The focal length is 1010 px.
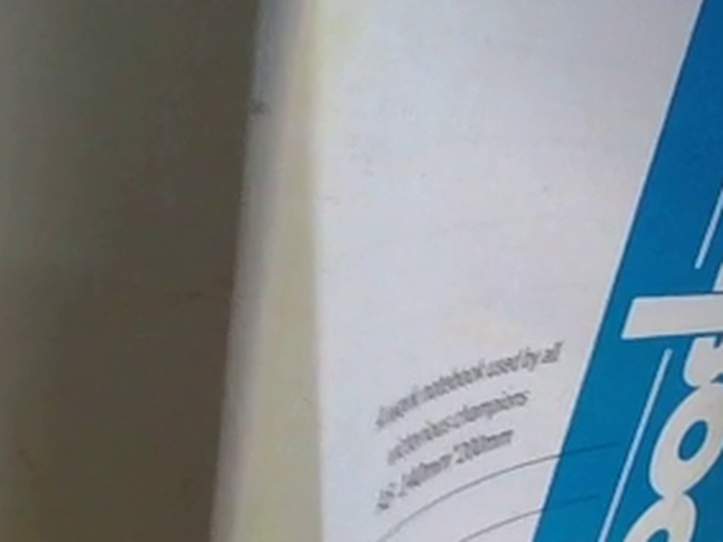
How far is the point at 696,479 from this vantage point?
152mm

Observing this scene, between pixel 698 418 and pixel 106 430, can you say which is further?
pixel 698 418

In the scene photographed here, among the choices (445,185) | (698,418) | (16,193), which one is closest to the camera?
(16,193)

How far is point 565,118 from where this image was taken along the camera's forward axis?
10.6 cm

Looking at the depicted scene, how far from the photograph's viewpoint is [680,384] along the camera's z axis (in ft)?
0.46

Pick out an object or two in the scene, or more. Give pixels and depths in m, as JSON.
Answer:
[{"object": "white cover", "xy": [517, 203], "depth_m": 0.106}]

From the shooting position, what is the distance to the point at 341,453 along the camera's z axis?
9.8 centimetres

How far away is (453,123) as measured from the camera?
0.316 ft

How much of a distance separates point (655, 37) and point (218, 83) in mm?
52

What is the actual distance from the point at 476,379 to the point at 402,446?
12 mm

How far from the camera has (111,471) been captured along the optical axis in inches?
3.42

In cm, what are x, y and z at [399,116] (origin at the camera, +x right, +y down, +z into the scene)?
(0.3, -1.3, 9.2)

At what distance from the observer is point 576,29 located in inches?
4.04

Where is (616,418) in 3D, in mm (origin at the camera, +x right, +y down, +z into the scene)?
(33, 19, 133)

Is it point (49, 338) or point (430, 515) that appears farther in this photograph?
point (430, 515)

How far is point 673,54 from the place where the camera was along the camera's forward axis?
0.11m

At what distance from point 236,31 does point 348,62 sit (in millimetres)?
10

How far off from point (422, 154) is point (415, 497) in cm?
3.8
